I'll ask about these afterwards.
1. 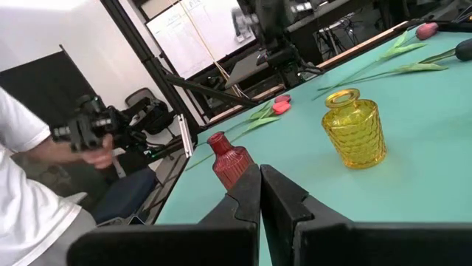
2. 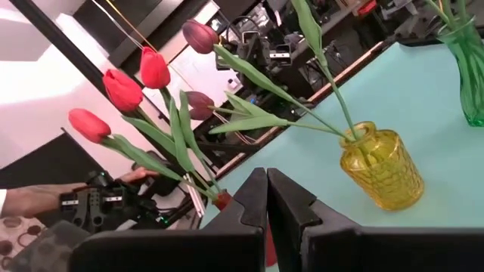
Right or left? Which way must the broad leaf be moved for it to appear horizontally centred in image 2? Right.
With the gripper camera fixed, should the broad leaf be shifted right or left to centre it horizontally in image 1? Left.
